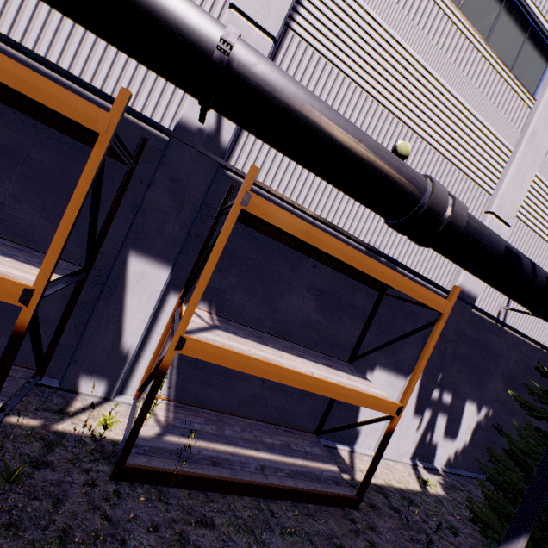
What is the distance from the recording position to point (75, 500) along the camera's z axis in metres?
3.40

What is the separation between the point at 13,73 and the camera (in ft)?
9.41

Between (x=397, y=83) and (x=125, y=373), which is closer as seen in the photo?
(x=125, y=373)

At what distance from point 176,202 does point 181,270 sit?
135 centimetres

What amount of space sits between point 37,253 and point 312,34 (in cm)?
662

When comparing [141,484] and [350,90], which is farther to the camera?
[350,90]

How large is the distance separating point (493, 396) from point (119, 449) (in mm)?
11116

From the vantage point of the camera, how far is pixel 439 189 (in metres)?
5.23

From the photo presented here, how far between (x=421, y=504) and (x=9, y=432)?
8.38 metres

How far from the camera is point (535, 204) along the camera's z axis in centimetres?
850

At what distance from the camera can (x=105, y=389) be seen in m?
5.24

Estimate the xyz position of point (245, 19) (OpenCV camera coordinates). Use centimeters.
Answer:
(-53, -465, 504)

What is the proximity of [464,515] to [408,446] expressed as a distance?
5.96 feet

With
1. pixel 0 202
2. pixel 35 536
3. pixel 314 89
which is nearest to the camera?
pixel 35 536

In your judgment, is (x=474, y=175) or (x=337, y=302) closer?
(x=337, y=302)

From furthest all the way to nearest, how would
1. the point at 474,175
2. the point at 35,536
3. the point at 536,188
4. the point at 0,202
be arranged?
the point at 536,188, the point at 474,175, the point at 0,202, the point at 35,536

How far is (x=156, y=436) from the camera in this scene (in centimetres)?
466

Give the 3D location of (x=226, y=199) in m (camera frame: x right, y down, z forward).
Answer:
(-0.96, -1.50, 5.54)

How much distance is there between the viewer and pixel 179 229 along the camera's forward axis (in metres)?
5.21

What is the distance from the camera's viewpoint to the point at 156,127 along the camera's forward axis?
487 centimetres

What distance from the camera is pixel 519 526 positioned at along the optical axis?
4.25m

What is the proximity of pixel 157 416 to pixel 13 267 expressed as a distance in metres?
3.39

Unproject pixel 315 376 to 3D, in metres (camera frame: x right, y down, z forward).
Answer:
(0.71, 1.74, 4.67)
